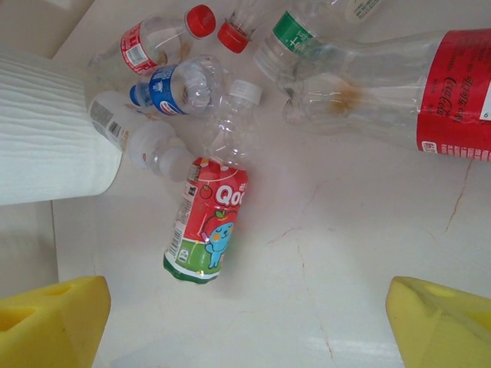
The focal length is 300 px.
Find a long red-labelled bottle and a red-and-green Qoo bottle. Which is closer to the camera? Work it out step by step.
Long red-labelled bottle: pixel (460, 96), depth: about 14.9 cm
Red-and-green Qoo bottle: pixel (205, 226), depth: about 29.0 cm
Depths: 14.9 < 29.0
Closer to the camera: long red-labelled bottle
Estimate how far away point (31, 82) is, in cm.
39.9
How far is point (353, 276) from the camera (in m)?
0.254
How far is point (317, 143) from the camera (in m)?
0.274
